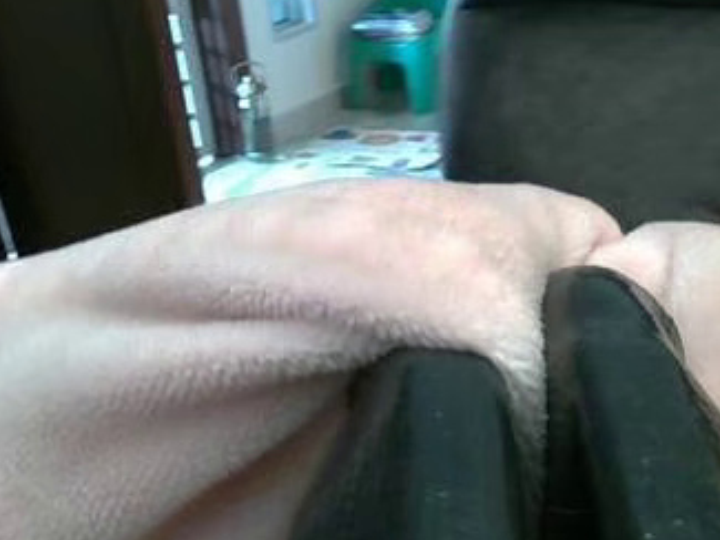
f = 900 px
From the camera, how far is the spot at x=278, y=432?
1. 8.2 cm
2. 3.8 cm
1
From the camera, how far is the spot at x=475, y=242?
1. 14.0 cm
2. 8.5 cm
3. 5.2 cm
2
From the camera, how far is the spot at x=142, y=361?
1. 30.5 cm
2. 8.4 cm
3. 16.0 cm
2
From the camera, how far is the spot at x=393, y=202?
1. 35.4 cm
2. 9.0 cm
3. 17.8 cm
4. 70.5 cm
2
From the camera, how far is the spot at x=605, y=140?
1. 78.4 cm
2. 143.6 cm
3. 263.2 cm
1
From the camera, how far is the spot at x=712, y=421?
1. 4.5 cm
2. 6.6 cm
2
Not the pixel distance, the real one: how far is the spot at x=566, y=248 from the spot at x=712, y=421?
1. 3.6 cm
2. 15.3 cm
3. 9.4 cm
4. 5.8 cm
1
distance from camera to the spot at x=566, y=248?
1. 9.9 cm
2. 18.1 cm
1
